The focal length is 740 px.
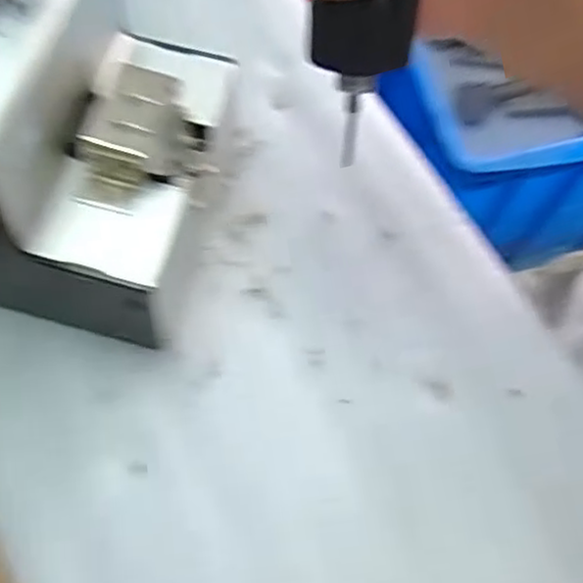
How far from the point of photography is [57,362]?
35.0 centimetres

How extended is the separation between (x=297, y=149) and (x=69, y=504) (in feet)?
0.737

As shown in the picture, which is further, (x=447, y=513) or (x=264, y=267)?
(x=264, y=267)

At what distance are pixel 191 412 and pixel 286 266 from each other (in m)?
0.091

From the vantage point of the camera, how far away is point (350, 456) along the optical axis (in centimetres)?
34.5

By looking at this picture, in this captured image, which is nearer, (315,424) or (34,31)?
(34,31)

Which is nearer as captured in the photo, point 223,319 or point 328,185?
point 223,319

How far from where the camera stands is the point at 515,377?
36.6 cm

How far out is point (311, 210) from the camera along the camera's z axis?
0.401m

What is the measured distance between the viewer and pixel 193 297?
0.371 m

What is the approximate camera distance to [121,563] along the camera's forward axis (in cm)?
31.5

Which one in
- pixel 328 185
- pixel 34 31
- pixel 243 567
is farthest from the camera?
pixel 328 185

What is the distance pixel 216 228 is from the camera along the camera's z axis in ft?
1.272

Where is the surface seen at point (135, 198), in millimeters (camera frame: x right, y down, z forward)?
(-67, -40, 312)

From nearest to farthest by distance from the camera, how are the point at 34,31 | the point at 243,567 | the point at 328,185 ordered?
the point at 34,31 < the point at 243,567 < the point at 328,185

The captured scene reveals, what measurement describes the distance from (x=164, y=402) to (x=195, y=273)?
69 millimetres

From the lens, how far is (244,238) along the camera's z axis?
1.275 ft

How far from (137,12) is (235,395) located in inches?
9.52

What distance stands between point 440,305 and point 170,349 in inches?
5.41

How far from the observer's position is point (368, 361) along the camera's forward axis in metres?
0.367

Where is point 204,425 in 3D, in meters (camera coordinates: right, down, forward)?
(-0.041, 0.063, 0.346)

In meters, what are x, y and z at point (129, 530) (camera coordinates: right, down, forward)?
(-0.071, 0.105, 0.321)

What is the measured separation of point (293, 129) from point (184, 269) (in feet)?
0.360
